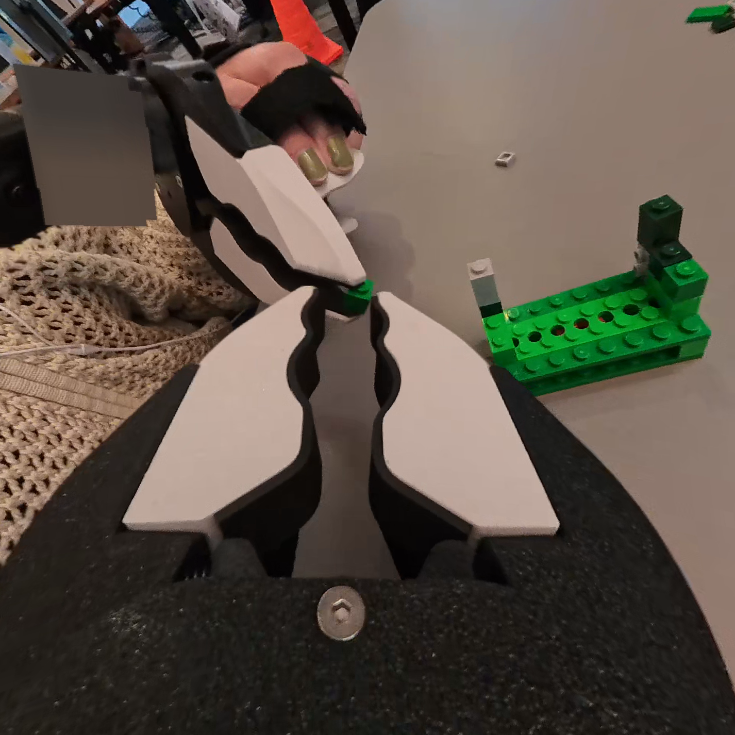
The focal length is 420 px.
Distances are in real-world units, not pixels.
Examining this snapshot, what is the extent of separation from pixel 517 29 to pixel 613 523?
1.169ft

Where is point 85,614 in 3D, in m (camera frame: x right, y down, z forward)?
(-0.036, 0.031, 0.054)

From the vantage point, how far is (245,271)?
0.17 meters

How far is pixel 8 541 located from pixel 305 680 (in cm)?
20.4

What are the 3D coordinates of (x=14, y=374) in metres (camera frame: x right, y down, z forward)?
(-0.178, 0.002, 0.201)

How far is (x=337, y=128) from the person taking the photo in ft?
0.51

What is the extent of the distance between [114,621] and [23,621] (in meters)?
0.01

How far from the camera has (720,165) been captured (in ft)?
0.58

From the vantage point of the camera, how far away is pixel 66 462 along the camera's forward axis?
8.25 inches

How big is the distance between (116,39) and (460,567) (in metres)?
4.83

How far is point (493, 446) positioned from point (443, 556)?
0.02m

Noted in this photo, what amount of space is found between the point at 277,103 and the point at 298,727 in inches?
6.48

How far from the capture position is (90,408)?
230 millimetres

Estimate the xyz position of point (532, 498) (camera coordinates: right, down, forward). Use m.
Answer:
(0.026, 0.020, 0.071)

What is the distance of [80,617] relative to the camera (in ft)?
0.18

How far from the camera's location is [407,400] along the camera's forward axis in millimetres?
87

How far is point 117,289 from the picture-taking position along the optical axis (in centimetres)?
26.0

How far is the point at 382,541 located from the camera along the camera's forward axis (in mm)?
164
